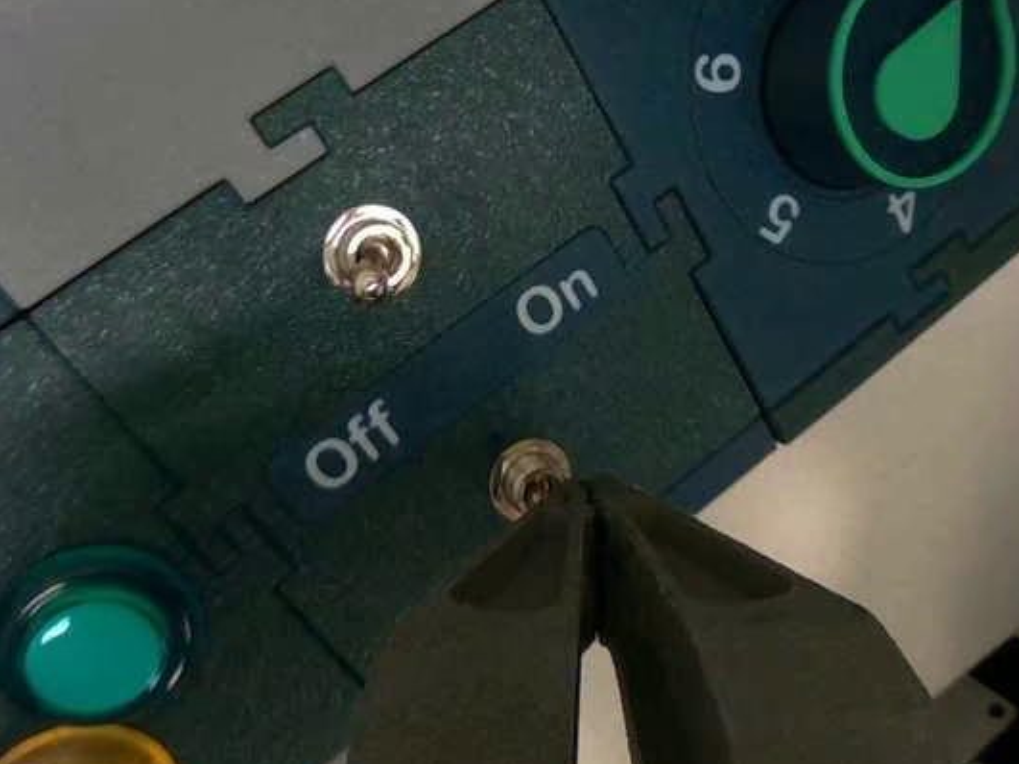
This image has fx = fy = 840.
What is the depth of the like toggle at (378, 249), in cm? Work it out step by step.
Actual size ≈ 1.7 cm
Endpoints: (324, 261), (421, 241)
Apparent size = √((421 - 324)² + (261 - 241)²) = 99 px
Depth = focal length × actual size / apparent size = 840 × 1.7 / 99 = 14.4 cm
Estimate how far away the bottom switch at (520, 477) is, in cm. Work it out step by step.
Actual size ≈ 1.7 cm
Endpoints: (494, 501), (557, 446)
Apparent size = √((557 - 494)² + (501 - 446)²) = 84 px
Depth = focal length × actual size / apparent size = 840 × 1.7 / 84 = 17.0 cm
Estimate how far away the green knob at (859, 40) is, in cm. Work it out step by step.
Actual size ≈ 4.5 cm
Endpoints: (774, 37), (1015, 47)
Apparent size = √((1015 - 774)² + (47 - 37)²) = 241 px
Depth = focal length × actual size / apparent size = 840 × 4.5 / 241 = 15.7 cm
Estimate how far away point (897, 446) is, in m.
0.312
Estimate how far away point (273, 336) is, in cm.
14.2
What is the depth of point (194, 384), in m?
0.139
